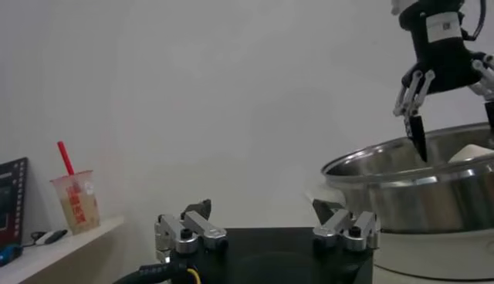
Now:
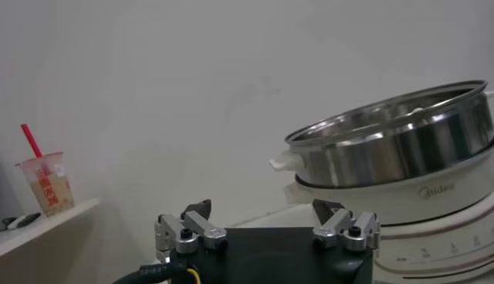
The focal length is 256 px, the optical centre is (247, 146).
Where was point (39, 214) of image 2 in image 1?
[66, 231]
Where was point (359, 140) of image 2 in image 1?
[408, 183]
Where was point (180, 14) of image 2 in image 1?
[213, 41]
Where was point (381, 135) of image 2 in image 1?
[435, 179]
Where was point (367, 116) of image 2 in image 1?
[409, 148]
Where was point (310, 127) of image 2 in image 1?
[347, 157]
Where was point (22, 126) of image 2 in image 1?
[59, 143]
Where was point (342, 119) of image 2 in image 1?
[380, 149]
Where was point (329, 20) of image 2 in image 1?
[362, 48]
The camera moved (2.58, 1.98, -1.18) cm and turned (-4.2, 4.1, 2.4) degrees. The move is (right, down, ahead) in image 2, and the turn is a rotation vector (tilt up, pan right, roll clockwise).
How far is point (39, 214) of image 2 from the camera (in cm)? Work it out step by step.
Same point in image 1: (66, 231)
Lens distortion: small
With the camera's turn undone = (66, 231) rotated by (4.2, -4.1, -2.4) degrees = (45, 223)
Shift in y = 223 - 214 = 9 px, too small to triangulate
Depth ≈ 63.0 cm
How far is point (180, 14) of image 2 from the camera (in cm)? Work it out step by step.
Same point in image 1: (213, 41)
Lens distortion: small
With the camera's turn undone = (213, 41) rotated by (4.2, -4.1, -2.4) degrees = (188, 19)
Shift in x = 188 - 180 = 8 px, too small to triangulate
Depth ≈ 69.9 cm
